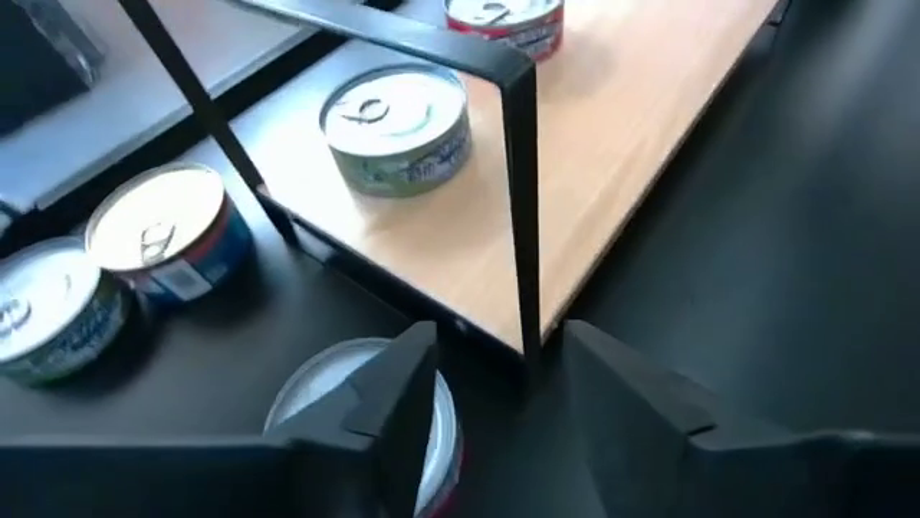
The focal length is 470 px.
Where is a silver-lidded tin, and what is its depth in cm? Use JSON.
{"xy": [65, 302], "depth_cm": 27.6}
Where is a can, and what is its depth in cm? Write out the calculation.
Pixel: (394, 120)
Opposite edges: (328, 143), (467, 119)
Apparent size = √((467 − 328)² + (143 − 119)²) = 141 px
True size ≈ 7.9 cm
Distance from the camera = focal length × true size / apparent size = 470 × 7.9 / 141 = 26.3 cm
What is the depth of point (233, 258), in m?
0.314
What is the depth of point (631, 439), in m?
0.073
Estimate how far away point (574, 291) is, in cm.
22.6
